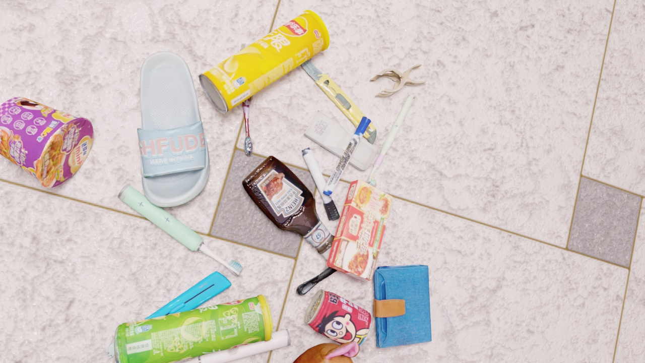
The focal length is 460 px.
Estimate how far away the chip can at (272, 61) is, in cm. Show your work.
Edge pixels: (206, 96), (325, 24)
Actual size across the view ≈ 22.0 cm
Apparent size = sqrt((325 - 206)^2 + (96 - 24)^2) = 139 px
Distance = focal length * actual size / apparent size = 460 * 22.0 / 139 = 72.8 cm
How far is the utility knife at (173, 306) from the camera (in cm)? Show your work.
Edge pixels: (107, 351), (225, 276)
Actual size across the view ≈ 21.5 cm
Apparent size = sqrt((225 - 107)^2 + (351 - 276)^2) = 140 px
Distance = focal length * actual size / apparent size = 460 * 21.5 / 140 = 70.6 cm
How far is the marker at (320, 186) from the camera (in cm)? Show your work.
Edge pixels: (305, 148), (335, 220)
Actual size across the view ≈ 13.1 cm
Apparent size = sqrt((335 - 305)^2 + (220 - 148)^2) = 78 px
Distance = focal length * actual size / apparent size = 460 * 13.1 / 78 = 77.3 cm
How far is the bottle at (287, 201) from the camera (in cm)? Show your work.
Edge pixels: (252, 170), (329, 252)
Actual size across the view ≈ 18.4 cm
Apparent size = sqrt((329 - 252)^2 + (252 - 170)^2) = 112 px
Distance = focal length * actual size / apparent size = 460 * 18.4 / 112 = 75.6 cm
